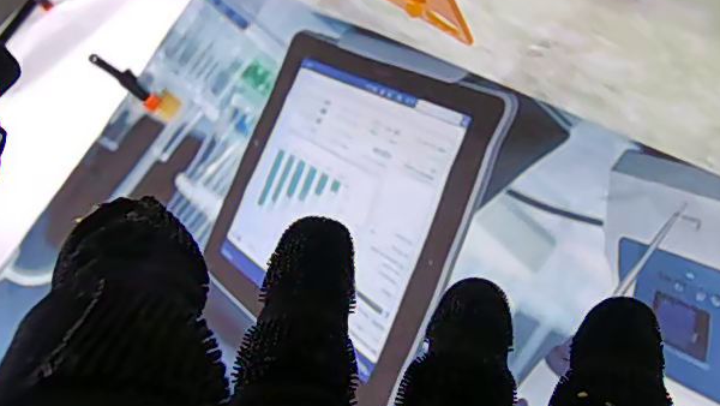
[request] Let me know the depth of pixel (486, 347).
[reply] 144 mm
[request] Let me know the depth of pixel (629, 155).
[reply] 622 mm
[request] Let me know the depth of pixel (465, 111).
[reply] 775 mm
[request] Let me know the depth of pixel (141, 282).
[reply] 89 mm
